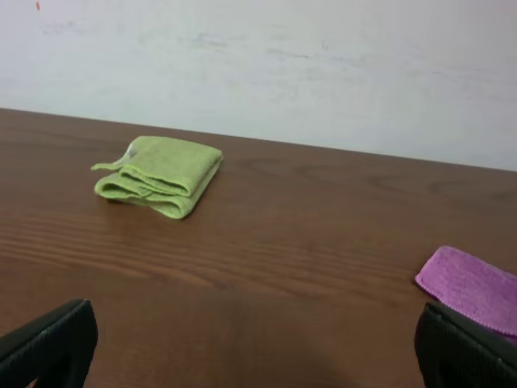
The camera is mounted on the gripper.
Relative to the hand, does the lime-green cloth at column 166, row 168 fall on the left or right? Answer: Left
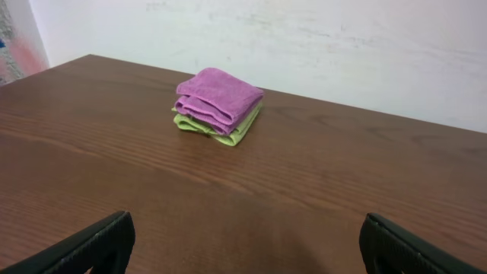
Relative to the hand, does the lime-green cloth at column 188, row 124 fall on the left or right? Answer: Left
